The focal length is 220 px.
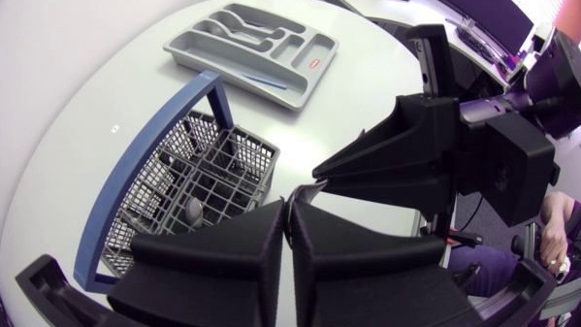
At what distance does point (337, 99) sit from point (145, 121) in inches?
16.06

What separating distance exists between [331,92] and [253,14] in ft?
1.129

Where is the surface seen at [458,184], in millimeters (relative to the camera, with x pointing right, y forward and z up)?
(112, 115, -17)

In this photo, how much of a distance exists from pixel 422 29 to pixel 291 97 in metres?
0.359

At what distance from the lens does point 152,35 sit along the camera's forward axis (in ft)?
1.622

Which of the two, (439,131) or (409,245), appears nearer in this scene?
(409,245)

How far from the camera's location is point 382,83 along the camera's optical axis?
20.04 inches

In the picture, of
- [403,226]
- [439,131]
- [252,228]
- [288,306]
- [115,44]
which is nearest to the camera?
[252,228]

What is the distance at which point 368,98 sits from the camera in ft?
1.557

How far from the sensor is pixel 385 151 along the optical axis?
0.113 metres

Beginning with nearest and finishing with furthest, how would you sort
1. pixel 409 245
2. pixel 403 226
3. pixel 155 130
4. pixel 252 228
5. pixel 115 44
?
pixel 409 245
pixel 252 228
pixel 155 130
pixel 403 226
pixel 115 44

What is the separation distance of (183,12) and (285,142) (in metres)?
0.633

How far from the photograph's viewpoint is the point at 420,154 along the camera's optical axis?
0.107 metres

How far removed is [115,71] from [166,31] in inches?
8.09

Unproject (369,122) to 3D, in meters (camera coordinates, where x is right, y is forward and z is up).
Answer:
(0.168, 0.442, 0.085)

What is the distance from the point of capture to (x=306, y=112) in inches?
16.89

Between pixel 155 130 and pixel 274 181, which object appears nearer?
pixel 155 130

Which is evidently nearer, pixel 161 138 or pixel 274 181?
pixel 161 138

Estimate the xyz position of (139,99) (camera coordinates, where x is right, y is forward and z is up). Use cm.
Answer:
(-33.7, 39.0, 13.6)

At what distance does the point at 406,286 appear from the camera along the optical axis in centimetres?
3.6

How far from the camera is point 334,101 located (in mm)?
453

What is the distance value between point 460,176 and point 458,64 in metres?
2.377

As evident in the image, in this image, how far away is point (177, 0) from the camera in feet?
1.880
